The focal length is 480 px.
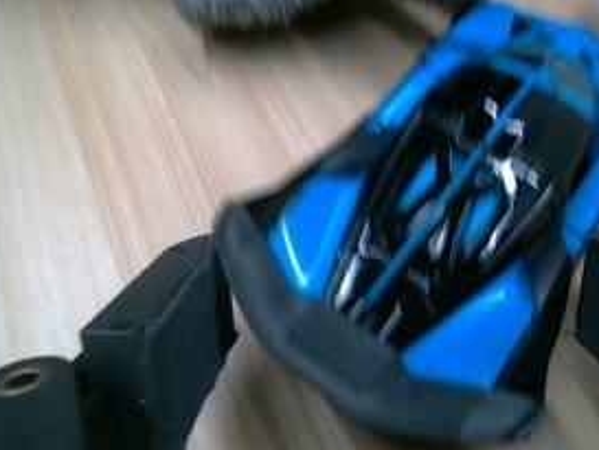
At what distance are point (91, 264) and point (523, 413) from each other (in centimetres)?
10.7

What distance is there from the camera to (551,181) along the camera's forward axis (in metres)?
0.103

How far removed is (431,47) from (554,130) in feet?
0.149

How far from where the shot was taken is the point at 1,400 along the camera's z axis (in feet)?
0.190

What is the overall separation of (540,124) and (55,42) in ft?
0.523

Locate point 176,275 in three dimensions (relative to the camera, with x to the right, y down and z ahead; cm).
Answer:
(-1.9, 0.8, 7.7)

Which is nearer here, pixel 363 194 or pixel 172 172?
pixel 363 194

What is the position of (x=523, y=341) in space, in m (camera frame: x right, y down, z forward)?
(0.043, 0.022, 0.087)

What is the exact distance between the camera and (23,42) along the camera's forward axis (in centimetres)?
17.4

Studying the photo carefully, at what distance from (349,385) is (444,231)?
1.55 inches

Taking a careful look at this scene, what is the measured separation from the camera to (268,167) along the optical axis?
0.471 ft

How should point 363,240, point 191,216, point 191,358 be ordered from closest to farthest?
point 191,358
point 363,240
point 191,216

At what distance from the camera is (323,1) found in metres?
0.186

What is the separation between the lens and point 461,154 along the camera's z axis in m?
0.108

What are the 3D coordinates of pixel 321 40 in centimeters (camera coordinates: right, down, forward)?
(0.8, -6.7, 17.3)

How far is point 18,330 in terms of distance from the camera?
121 mm

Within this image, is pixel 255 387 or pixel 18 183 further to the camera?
pixel 18 183

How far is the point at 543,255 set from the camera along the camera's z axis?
0.280ft

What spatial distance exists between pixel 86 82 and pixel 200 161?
2.02 inches

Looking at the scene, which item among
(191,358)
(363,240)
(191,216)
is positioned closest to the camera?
(191,358)

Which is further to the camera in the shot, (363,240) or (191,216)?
(191,216)

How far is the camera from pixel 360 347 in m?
0.075
